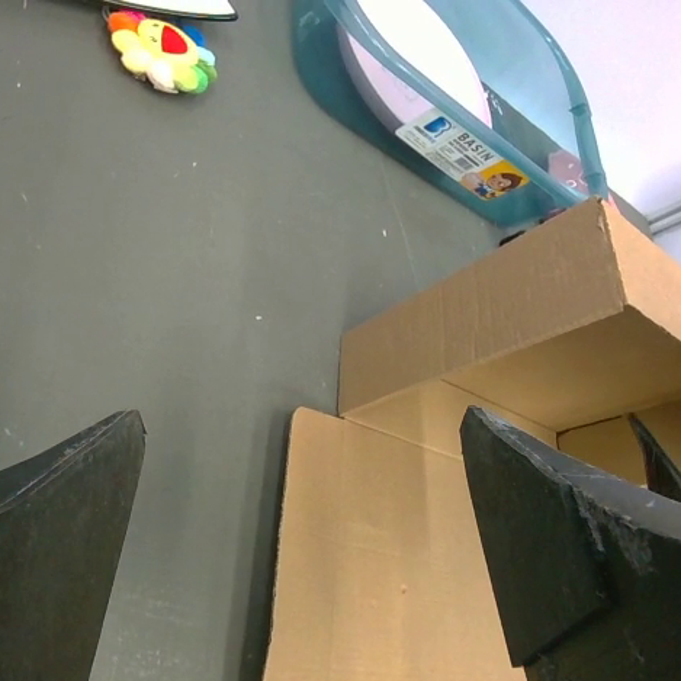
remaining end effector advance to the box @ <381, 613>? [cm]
1.4 cm.
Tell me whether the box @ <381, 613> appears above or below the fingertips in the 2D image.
Below.
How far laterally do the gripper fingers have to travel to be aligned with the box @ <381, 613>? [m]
Right 0.049 m.
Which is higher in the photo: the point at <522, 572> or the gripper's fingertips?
The gripper's fingertips.
